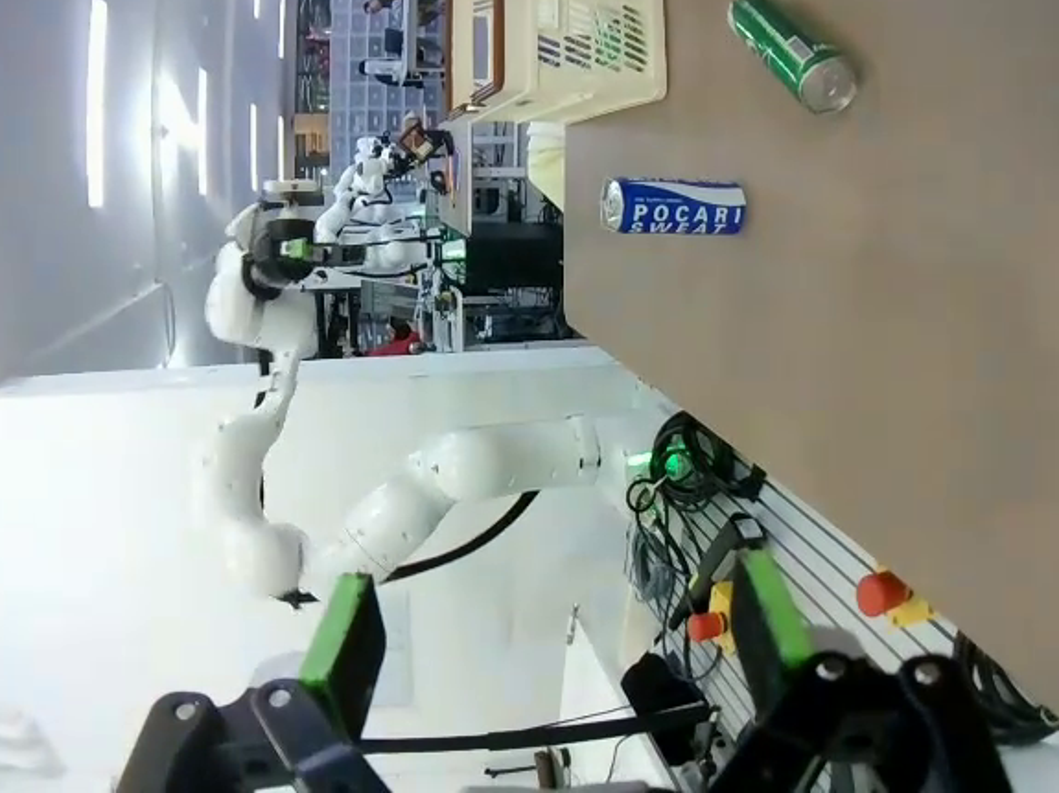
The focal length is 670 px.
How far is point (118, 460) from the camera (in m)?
1.62
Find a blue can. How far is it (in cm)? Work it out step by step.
Pixel: (641, 205)
Edges: (672, 232), (673, 178)
Size in pixels = sqrt((673 - 672)**2 + (232 - 178)**2) = 54 px
True size ~ 4.9 cm
Distance = focal length * true size / size in pixels = 670 * 4.9 / 54 = 60.8 cm
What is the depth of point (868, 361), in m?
0.44
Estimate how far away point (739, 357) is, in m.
0.62
